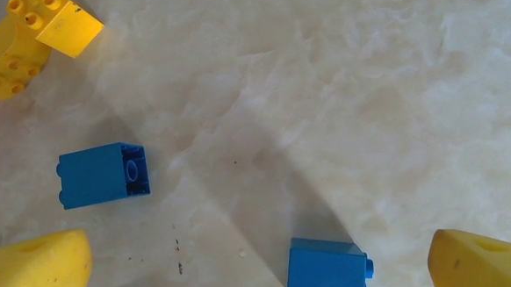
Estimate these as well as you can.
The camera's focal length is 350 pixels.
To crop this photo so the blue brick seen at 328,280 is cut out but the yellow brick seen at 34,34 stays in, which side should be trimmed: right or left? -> Right
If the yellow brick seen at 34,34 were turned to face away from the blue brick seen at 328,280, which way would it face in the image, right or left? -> Left
